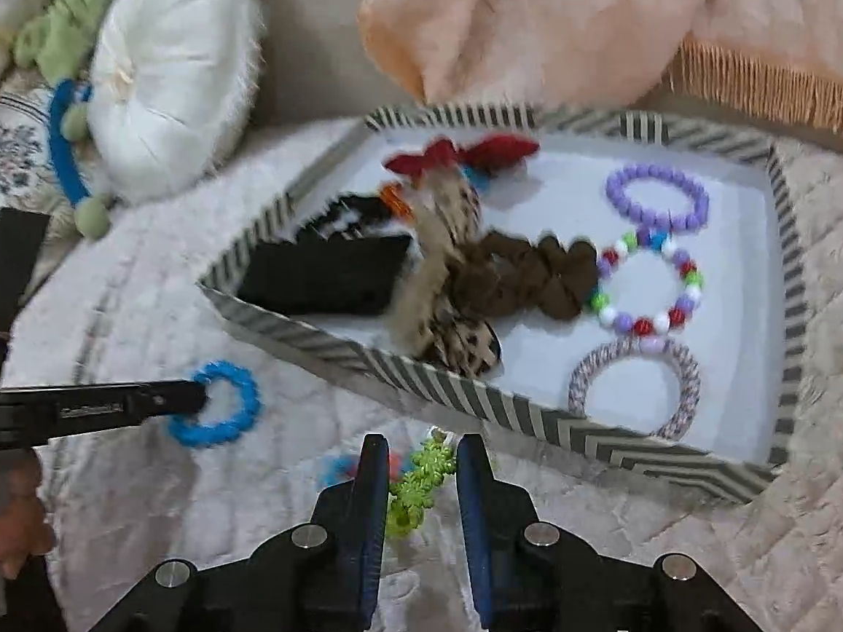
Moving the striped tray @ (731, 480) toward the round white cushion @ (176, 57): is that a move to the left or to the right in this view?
Left
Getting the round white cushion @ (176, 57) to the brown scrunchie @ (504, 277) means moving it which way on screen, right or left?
Right
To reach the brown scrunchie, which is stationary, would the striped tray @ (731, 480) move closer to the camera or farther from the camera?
Farther
